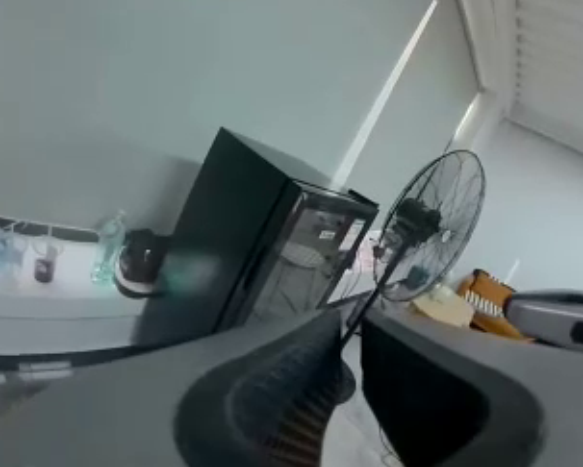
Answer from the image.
Camera-wise, point (308,114) or point (326,45), which is closer?
point (326,45)
Let me know the depth of point (266,139). [m] Just the number.
1.24
Which object lies further away from the lens, point (264,246) or point (495,68)?
point (495,68)
For this image, determine the depth of point (185,221). [m] Just the number.
0.92
Tell me the distance between the camera and point (329,81). [m] Just the number.
1.26
How far is point (266,139) from point (264,246)? [m] Just the number.
0.72
How long would a straight line from point (326,45) to point (329,81) be? [m] Just the number.
0.19
